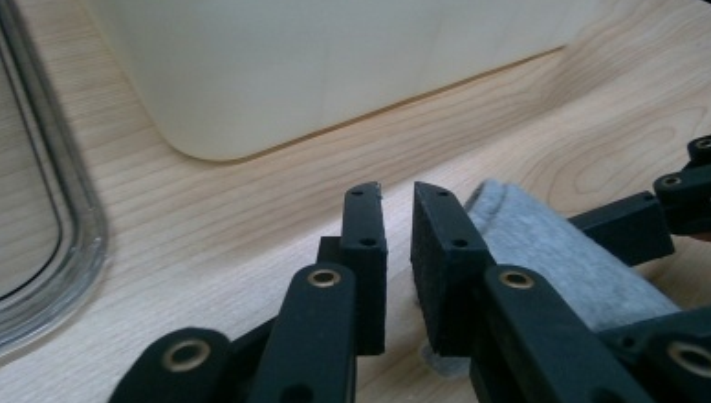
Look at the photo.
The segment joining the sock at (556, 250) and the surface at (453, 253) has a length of 3.5 cm.
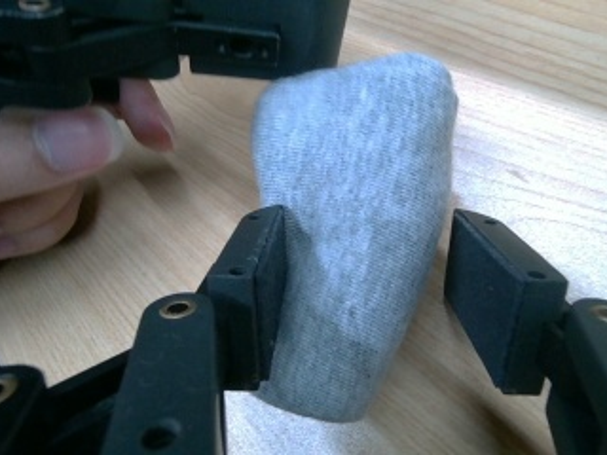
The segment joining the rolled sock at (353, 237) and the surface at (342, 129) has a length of 2.3 cm.
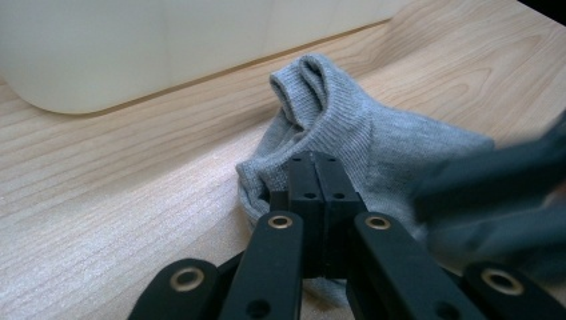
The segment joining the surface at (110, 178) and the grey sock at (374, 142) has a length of 10.3 cm.
